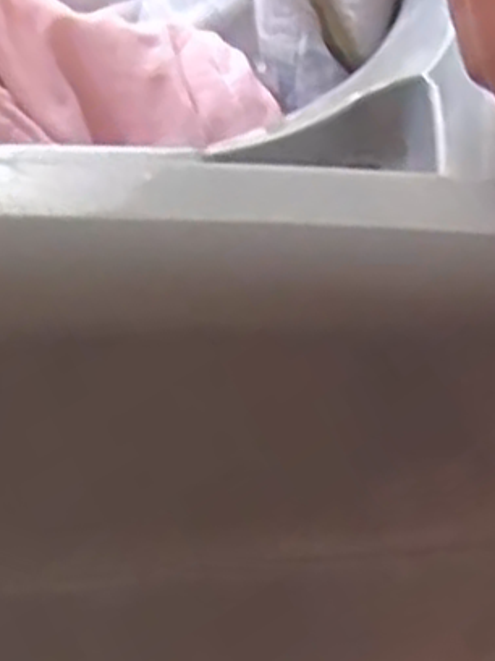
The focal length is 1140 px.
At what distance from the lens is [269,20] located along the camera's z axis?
14.60 inches

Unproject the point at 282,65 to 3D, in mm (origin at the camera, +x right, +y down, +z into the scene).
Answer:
(12, -88, 374)

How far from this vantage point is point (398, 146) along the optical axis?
28.7 cm

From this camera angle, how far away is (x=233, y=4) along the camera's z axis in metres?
0.417

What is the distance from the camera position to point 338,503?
0.824ft

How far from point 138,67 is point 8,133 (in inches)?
1.87

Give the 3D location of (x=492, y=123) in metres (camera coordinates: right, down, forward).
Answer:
(0.056, -0.047, 0.260)

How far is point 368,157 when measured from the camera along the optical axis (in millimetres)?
286

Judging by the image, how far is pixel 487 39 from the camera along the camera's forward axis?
224 mm

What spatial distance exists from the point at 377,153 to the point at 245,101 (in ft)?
0.317

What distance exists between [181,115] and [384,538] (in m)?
0.160

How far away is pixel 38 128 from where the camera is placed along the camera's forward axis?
14.06 inches

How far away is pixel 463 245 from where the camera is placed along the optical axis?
0.706ft

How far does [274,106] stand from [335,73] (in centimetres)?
2.4

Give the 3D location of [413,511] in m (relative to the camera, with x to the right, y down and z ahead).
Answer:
(0.036, 0.038, 0.257)

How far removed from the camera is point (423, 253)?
215mm
